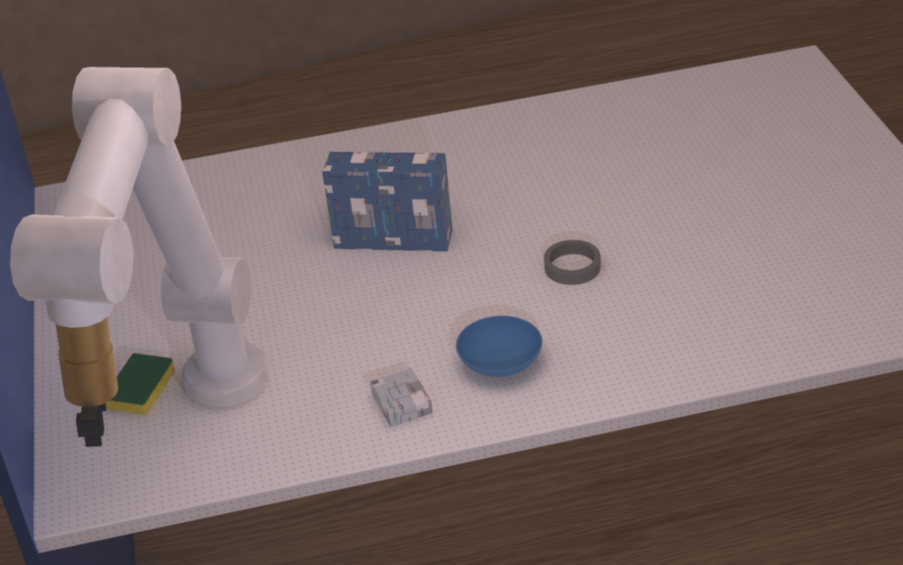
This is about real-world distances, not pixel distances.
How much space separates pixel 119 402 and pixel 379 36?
9.572 feet

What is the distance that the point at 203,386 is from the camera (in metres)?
2.33

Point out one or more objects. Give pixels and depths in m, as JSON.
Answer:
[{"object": "box", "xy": [401, 397], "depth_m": 2.288}, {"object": "sponge", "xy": [141, 383], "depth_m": 2.361}]

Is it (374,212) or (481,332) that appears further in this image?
(374,212)

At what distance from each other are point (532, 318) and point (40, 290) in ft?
3.09

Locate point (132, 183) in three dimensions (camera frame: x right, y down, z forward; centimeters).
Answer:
(-39.1, -12.1, 186.3)

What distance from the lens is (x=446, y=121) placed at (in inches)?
116.38

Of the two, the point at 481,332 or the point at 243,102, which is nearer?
the point at 481,332

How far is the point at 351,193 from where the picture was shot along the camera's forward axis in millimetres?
2571

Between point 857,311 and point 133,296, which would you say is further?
point 133,296

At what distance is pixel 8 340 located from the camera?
2268 mm

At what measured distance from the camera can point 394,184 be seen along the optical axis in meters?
2.55

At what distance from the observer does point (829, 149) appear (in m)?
2.78

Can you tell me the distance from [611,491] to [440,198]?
3.608ft

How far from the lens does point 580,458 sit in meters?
3.48

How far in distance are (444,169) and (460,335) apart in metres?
0.33

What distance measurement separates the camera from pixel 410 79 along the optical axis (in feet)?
16.09

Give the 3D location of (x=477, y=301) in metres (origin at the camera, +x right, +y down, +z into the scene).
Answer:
(0.044, 0.032, 2.502)
